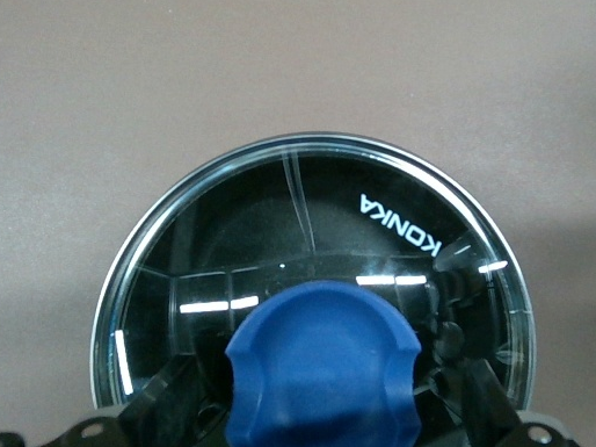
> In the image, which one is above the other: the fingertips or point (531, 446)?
the fingertips
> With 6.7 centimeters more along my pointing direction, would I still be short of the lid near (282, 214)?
no
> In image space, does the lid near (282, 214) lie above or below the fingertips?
above
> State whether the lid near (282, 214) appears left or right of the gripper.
left
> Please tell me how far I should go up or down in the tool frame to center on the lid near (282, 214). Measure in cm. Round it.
6 up
